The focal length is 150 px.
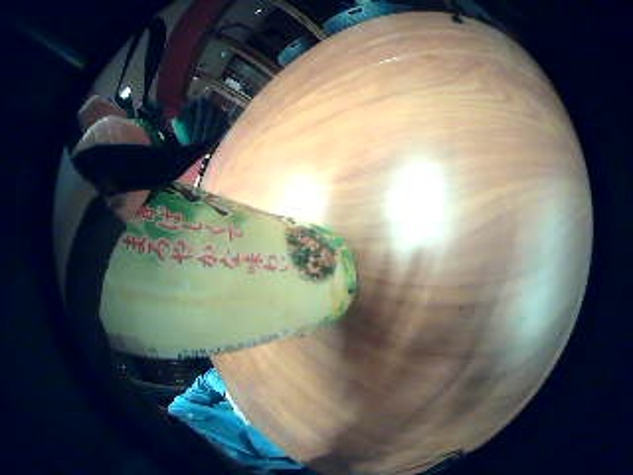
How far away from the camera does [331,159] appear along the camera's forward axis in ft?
0.375

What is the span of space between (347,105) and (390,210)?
0.121 m

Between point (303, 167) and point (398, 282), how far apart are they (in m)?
0.123

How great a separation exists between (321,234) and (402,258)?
0.042m

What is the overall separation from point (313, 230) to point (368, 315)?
0.175 feet

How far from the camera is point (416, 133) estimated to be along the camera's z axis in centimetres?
7.2

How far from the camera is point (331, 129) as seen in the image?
0.124 meters

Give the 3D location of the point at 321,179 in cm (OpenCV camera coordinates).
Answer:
(0.0, -4.0, 11.6)

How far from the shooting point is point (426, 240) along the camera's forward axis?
6.1 cm

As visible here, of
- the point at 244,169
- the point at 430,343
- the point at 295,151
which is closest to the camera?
the point at 430,343

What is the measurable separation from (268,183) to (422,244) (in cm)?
17.6

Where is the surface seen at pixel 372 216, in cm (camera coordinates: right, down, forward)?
(2.9, -0.7, 8.1)

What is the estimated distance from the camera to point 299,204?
0.126 meters

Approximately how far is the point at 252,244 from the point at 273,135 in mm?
242

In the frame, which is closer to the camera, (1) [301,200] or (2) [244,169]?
(1) [301,200]

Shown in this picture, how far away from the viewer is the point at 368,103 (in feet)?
0.336

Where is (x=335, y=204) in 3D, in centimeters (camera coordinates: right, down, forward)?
(1.0, -1.6, 10.1)

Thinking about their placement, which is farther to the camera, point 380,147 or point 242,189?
point 242,189

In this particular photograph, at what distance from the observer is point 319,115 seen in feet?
0.475

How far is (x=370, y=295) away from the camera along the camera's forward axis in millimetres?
72

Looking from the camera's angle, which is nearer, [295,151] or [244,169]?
[295,151]

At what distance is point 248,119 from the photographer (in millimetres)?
445

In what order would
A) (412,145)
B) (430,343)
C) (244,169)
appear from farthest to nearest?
1. (244,169)
2. (412,145)
3. (430,343)
